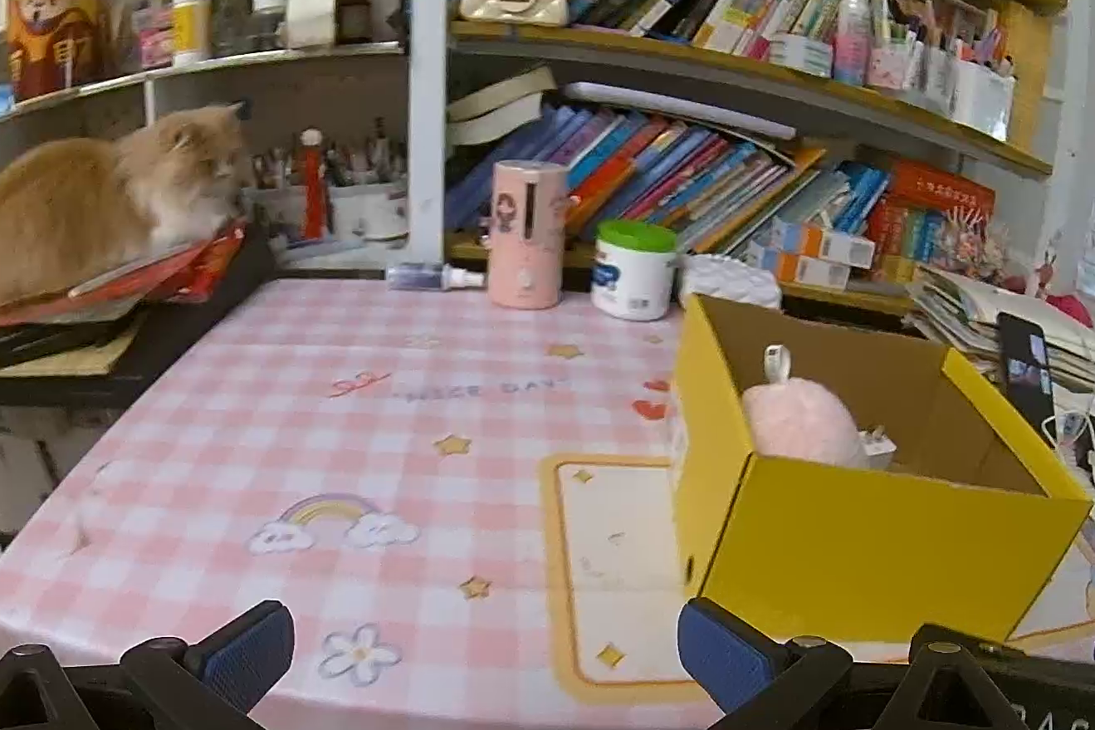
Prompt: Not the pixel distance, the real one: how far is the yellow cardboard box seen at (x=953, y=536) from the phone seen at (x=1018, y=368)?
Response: 0.451 m

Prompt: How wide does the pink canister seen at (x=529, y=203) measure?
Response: 0.081 m

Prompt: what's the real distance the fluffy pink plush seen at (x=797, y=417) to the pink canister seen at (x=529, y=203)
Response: 0.426 m

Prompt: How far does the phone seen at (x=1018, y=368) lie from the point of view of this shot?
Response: 0.499 m

